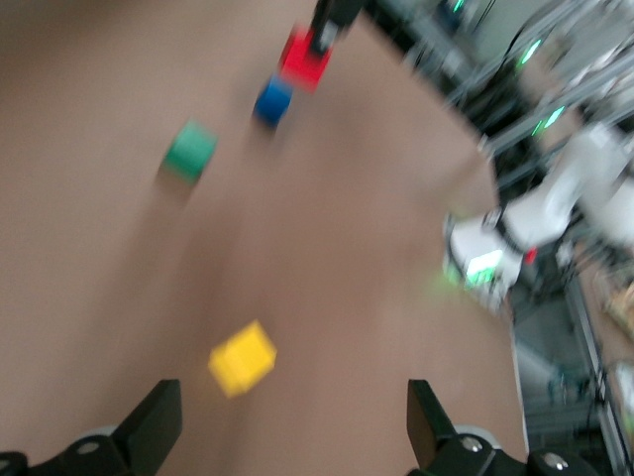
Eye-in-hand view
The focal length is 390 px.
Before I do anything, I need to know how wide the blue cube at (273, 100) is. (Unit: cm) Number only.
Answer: 5.4
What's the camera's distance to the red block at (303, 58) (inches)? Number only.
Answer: 21.8
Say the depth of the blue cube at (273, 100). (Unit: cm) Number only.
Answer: 68.5
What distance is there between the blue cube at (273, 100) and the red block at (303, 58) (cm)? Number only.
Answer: 14.4
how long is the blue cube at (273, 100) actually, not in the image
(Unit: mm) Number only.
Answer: 82
